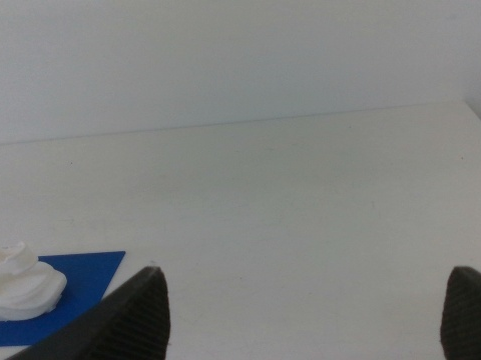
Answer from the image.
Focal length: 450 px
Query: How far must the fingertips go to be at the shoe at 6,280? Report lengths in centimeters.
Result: approximately 31.8 cm
